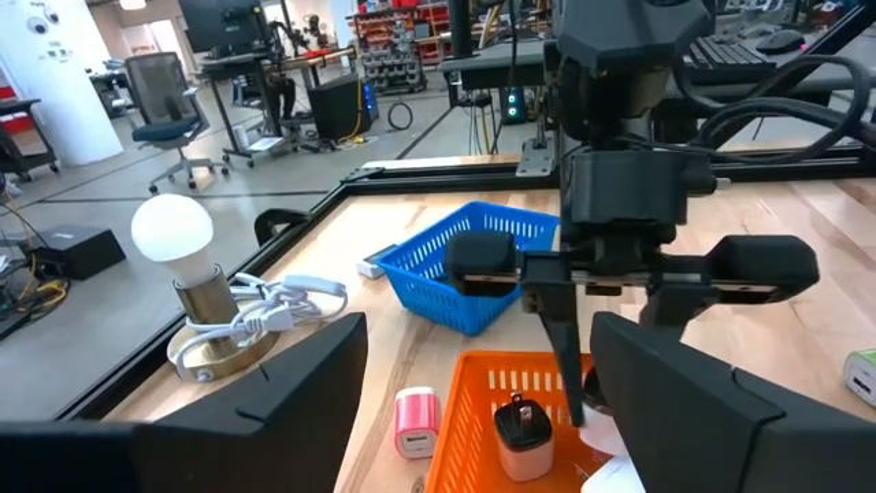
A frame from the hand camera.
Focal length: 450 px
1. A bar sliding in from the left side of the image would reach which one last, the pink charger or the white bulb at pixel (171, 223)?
the pink charger
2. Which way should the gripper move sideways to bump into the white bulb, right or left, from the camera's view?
left
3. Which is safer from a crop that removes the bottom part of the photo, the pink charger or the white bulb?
the white bulb
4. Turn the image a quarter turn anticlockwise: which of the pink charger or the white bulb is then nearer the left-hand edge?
the white bulb
